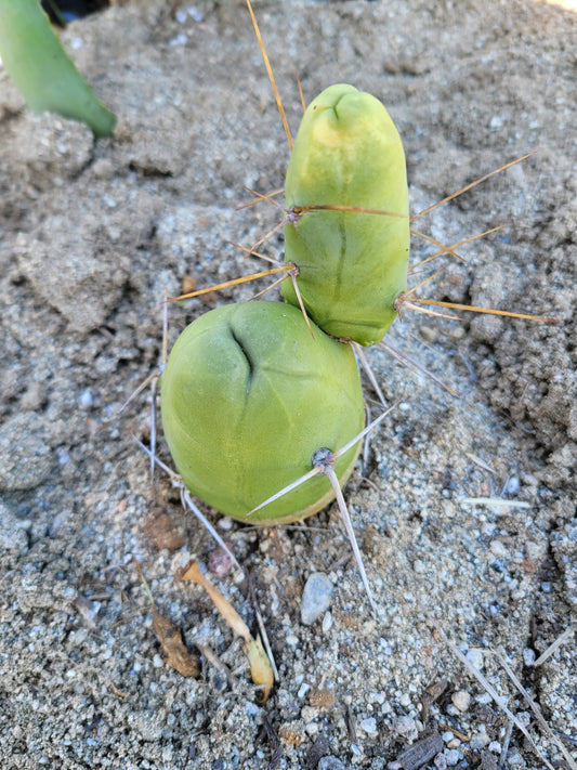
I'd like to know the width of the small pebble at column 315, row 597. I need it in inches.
0.3 inches
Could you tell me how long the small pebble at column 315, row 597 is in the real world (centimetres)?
1.6 centimetres
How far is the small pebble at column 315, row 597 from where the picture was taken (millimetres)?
237 millimetres
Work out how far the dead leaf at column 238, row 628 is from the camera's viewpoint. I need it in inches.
9.2 inches
